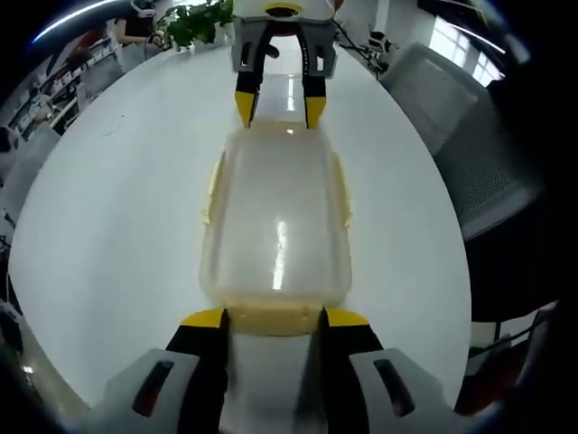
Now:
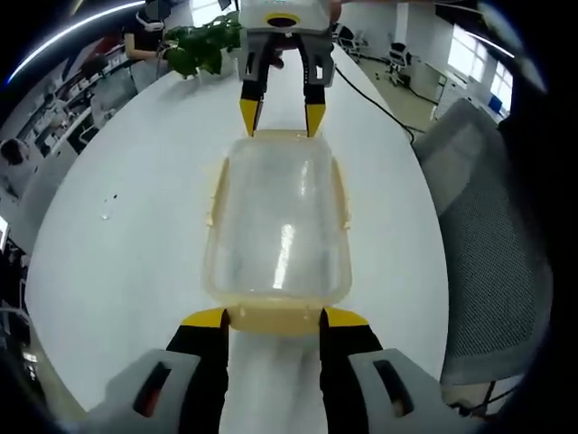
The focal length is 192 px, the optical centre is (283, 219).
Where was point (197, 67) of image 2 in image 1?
[193, 38]
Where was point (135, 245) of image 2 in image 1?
[139, 135]
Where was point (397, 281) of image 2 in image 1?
[379, 128]
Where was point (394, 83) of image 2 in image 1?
[371, 69]
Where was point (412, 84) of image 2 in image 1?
[390, 70]
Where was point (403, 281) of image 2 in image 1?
[383, 129]
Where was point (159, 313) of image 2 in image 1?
[154, 167]
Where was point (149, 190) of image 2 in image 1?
[155, 105]
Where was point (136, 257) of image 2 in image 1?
[139, 141]
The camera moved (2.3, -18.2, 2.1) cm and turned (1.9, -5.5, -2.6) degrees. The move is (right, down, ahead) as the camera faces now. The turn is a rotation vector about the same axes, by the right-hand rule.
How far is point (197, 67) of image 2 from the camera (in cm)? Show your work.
Same point in image 1: (193, 38)
Lens distortion: too large to triangulate
Estimated depth ≈ 46.7 cm
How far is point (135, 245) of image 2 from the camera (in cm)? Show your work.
Same point in image 1: (139, 135)
Lens distortion: too large to triangulate
Estimated depth ≈ 23.3 cm
